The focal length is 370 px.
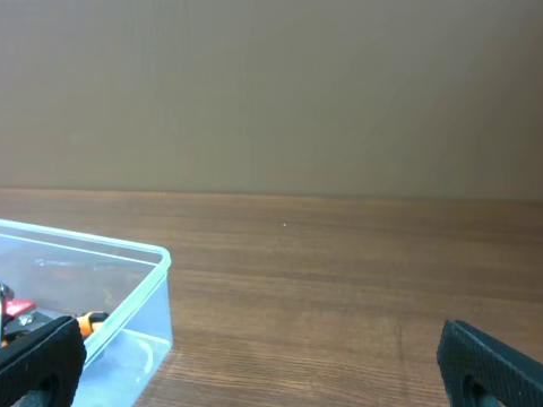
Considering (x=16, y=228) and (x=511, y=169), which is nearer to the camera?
(x=16, y=228)

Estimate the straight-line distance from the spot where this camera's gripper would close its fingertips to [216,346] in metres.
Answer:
0.265

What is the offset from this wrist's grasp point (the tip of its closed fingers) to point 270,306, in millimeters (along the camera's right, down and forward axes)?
(2, 74, 290)

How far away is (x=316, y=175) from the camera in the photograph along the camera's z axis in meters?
0.626

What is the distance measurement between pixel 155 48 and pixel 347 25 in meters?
0.292

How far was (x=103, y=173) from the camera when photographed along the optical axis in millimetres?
676

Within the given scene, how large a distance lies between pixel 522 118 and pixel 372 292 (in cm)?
37.1

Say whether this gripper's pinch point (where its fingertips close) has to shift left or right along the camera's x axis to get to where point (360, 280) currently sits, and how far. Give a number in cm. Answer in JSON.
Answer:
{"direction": "right", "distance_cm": 10.4}

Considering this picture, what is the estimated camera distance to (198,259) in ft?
1.533

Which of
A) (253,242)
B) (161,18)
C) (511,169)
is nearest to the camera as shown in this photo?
(253,242)

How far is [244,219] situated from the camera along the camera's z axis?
1.847 feet

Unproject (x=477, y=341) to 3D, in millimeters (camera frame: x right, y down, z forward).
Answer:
(45, 30, 81)

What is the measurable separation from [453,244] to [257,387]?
330mm

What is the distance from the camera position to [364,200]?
0.619m

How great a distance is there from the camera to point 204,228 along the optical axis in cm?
53.9

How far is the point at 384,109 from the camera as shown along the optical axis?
0.564 meters

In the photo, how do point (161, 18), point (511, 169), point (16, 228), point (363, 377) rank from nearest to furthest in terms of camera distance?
point (363, 377), point (16, 228), point (161, 18), point (511, 169)

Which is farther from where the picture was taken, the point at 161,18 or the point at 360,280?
the point at 161,18

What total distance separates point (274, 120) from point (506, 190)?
39.2cm

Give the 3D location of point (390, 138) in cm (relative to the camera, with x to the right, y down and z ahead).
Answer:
(18.8, -10.3, 58.3)

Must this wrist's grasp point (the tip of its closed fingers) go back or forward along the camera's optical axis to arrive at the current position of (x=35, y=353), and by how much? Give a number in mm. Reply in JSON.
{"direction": "back", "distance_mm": 21}

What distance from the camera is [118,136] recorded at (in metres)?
0.638

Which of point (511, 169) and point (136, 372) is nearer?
point (136, 372)

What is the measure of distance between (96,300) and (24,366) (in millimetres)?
347

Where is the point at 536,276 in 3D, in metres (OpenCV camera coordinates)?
(0.303, 0.083, 0.424)

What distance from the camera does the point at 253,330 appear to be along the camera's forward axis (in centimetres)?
35.4

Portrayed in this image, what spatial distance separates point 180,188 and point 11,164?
34.0 centimetres
